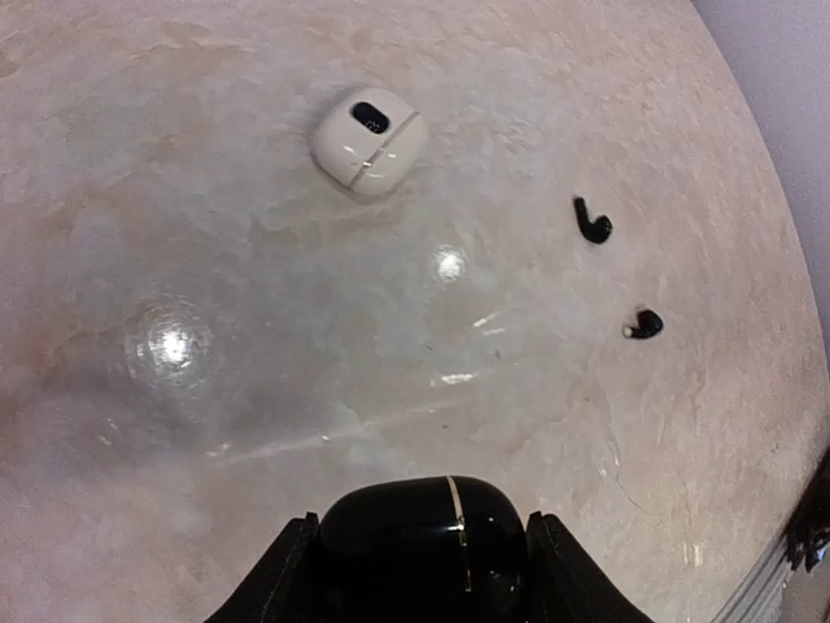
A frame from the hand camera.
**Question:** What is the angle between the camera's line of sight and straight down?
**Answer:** 26°

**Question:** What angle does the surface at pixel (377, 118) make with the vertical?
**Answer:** 87°

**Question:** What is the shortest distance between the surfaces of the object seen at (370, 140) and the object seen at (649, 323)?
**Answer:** 164 mm

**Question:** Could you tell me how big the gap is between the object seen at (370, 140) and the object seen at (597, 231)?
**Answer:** 110 mm

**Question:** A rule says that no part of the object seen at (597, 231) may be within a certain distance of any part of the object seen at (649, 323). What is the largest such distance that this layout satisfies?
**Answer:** 53 mm

